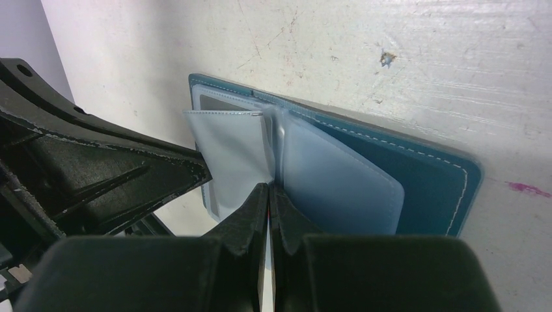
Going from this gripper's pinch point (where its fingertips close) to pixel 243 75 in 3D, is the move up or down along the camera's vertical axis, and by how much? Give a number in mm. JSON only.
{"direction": "up", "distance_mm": 60}

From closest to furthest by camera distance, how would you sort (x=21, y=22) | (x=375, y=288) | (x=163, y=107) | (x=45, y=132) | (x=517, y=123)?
(x=375, y=288), (x=517, y=123), (x=45, y=132), (x=163, y=107), (x=21, y=22)

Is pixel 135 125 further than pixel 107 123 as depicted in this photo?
Yes

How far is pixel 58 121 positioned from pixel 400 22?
0.157 m

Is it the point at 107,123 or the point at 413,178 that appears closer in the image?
the point at 413,178

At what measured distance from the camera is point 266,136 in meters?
0.136

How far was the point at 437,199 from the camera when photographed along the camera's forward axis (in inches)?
3.64

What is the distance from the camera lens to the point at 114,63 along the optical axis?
0.276 meters

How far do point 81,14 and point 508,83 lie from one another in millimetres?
373

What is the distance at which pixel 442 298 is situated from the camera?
0.029m

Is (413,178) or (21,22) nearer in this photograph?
(413,178)

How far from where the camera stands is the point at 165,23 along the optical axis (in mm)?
183

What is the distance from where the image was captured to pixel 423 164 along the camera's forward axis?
3.64 inches

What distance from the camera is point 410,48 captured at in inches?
3.37

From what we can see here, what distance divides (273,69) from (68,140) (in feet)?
0.339

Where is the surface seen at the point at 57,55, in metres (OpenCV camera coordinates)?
(-0.369, -0.171, 0.476)

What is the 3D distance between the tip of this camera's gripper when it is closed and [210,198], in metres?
0.051

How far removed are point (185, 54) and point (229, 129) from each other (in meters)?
0.068

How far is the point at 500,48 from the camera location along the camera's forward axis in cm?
7.1

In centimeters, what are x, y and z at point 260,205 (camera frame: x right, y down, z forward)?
(-0.5, 1.9, 10.8)

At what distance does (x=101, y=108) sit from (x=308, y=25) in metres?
0.360

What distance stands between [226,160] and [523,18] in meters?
0.129

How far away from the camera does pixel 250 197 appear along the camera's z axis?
0.119 meters

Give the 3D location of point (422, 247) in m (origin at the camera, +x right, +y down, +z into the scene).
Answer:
(0.017, 0.011, 0.033)

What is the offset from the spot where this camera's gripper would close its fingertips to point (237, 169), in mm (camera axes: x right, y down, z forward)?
(-17, -10, 6)

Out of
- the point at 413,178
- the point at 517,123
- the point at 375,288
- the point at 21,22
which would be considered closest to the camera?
the point at 375,288

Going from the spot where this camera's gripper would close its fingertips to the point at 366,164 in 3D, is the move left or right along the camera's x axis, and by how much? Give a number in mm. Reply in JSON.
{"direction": "right", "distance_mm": 38}
